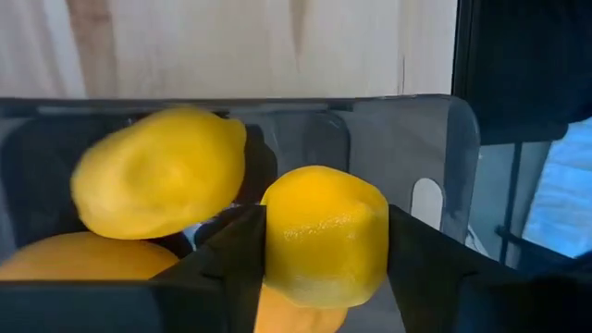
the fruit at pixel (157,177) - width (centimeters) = 4
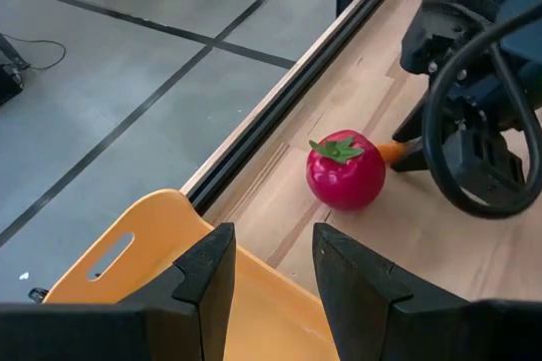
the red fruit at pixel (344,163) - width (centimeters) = 6
